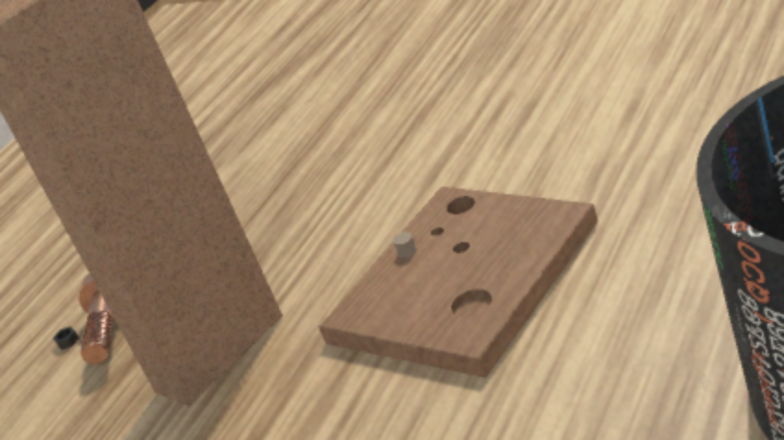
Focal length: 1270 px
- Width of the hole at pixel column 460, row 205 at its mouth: 0.5 in
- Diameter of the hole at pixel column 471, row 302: 0.7 in
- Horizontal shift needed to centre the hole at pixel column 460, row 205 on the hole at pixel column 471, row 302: 2.8 in
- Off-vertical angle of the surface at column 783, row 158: 1 degree
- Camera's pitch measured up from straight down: 58 degrees
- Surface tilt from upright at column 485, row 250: 90 degrees
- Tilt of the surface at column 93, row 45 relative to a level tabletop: 90 degrees
